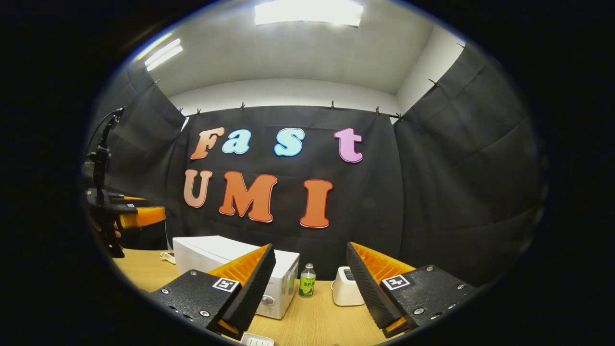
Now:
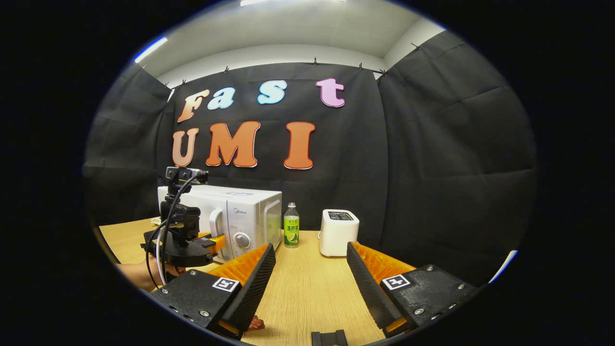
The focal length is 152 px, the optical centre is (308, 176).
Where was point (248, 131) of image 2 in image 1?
[264, 185]
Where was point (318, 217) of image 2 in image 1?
[333, 272]
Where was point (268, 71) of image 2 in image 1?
[285, 115]
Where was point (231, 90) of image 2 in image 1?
[247, 134]
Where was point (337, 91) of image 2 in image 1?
[355, 143]
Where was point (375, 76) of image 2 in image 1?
[392, 121]
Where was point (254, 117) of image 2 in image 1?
[271, 170]
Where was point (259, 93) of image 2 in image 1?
[276, 142]
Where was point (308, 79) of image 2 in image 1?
[326, 128]
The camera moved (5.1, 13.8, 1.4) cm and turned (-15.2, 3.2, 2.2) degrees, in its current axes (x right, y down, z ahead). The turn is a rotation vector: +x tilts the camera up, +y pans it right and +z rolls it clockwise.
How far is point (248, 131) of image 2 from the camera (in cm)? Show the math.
Same point in image 1: (264, 185)
Lens distortion: too large to triangulate
Estimated depth ≈ 80.0 cm
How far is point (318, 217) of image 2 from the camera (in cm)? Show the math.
Same point in image 1: (333, 272)
Lens distortion: too large to triangulate
Estimated depth ≈ 80.3 cm
